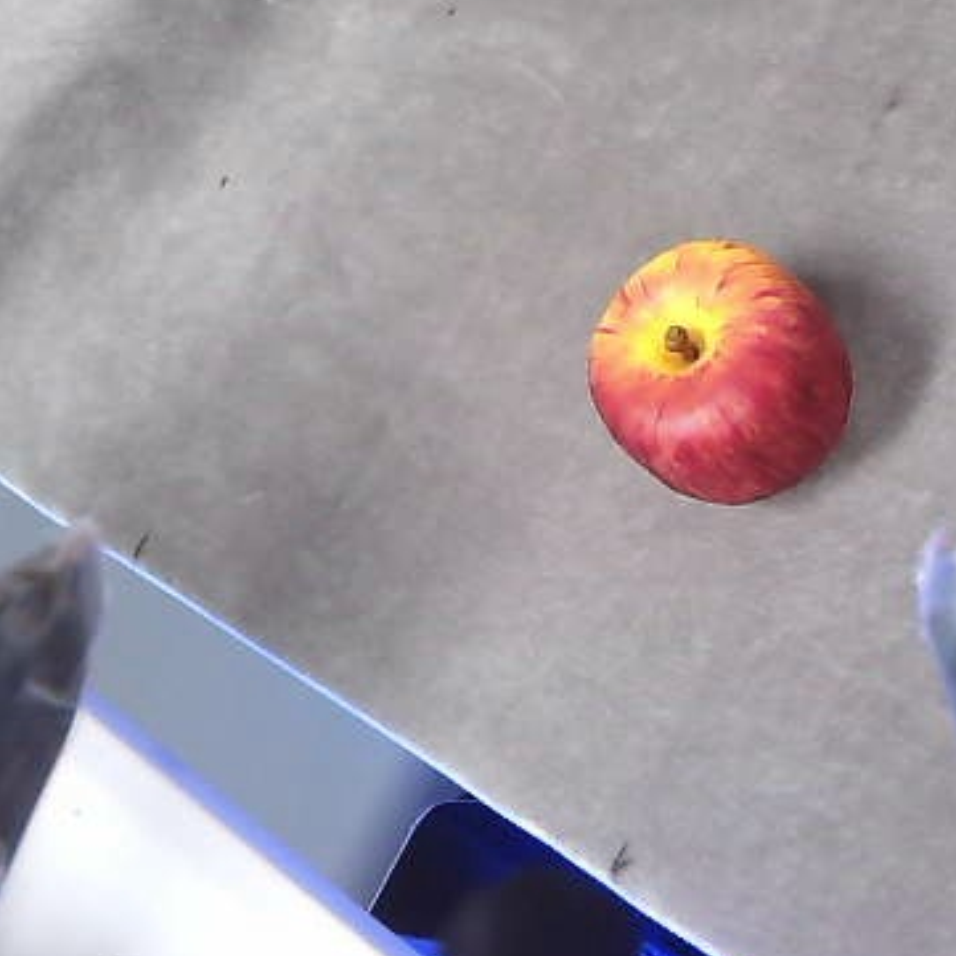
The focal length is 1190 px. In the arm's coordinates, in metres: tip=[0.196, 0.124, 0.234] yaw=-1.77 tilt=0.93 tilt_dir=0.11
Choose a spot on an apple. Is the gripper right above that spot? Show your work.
Apple: pixel (721, 369)
Where the gripper would land: (836, 820)
Offset right in the picture: about -0.007 m
Offset up in the picture: about 0.104 m
Picture right, in the arm's axes = (cos(yaw), sin(yaw)) = (cos(-1.77), sin(-1.77)) = (-0.198, -0.980)
Picture up, in the arm's axes = (-sin(yaw), cos(yaw)) = (0.980, -0.198)
Move = offset right * picture right + offset up * picture up = -0.007 * (-0.198, -0.980) + 0.104 * (0.980, -0.198) = (0.103, -0.014) m
Goal = tip + move = (0.196, 0.124) + (0.103, -0.014) = (0.299, 0.110) m
Distance to move = sqrt(0.103^2 + (-0.014)^2) = 0.104 m
Lined up (within 0.02 m)? 0.104 >= 0.02, so no
